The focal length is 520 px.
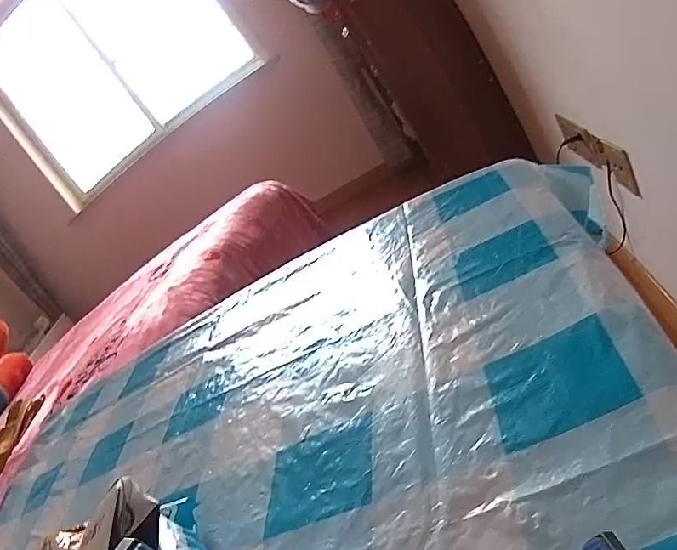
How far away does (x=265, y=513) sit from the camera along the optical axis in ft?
0.725

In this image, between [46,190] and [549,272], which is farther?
[46,190]

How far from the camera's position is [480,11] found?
3.868 ft

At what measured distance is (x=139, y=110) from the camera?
272.0 cm

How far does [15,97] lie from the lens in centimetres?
265.8

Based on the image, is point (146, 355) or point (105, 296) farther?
point (105, 296)

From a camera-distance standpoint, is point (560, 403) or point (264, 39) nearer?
point (560, 403)

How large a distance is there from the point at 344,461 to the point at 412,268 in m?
0.152

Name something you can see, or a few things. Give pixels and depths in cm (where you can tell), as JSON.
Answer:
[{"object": "tablecloth", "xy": [455, 387], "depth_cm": 22.2}, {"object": "blown-out window", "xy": [115, 47]}]

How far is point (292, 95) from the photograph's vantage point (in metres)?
2.593

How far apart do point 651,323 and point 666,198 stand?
63.1 centimetres

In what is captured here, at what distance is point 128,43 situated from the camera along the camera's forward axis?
254.7cm

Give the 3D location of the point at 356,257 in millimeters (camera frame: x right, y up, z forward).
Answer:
(14, 13, 402)

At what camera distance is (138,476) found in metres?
0.322

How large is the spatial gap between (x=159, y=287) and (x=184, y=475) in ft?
3.601

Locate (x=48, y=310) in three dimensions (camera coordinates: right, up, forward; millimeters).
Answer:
(-1841, -133, 2968)

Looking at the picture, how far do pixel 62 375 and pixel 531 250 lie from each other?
1.439 meters

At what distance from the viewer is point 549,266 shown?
257mm
